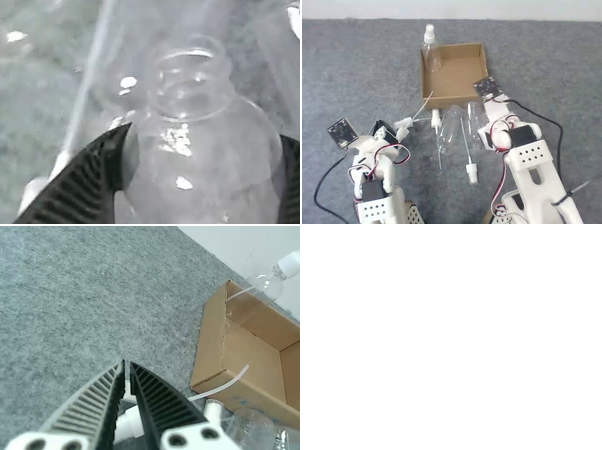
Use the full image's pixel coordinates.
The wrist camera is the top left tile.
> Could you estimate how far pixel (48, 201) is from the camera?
Approx. 10.1 cm
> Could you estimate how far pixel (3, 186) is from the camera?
Approx. 20.8 cm
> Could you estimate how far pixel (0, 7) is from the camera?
Approx. 19.6 cm
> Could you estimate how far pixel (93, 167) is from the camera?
Approx. 11.6 cm
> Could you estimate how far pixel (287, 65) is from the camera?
Approx. 19.3 cm
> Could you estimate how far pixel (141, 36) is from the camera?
Approx. 19.2 cm
